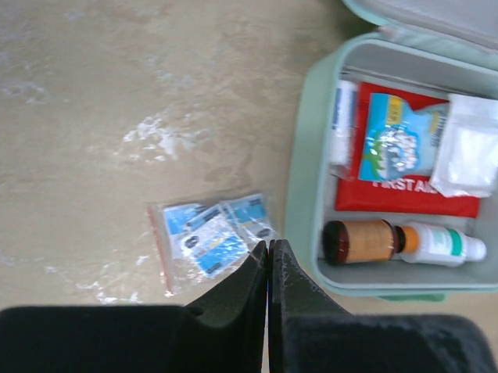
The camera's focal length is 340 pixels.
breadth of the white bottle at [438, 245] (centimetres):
4.0
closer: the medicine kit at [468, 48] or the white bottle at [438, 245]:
medicine kit
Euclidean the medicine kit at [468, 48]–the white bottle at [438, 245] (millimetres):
197
